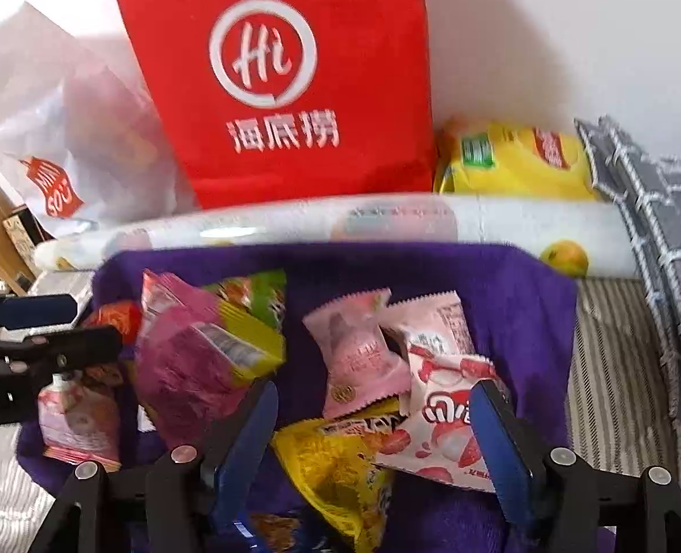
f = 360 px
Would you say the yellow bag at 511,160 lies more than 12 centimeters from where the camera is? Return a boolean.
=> True
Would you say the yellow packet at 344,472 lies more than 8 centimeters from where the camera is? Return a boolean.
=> True
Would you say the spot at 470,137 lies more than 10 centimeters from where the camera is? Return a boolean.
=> True
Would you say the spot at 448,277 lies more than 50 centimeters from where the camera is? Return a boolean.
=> False
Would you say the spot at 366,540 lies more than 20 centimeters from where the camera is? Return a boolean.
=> False
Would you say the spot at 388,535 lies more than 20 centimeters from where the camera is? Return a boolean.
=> False
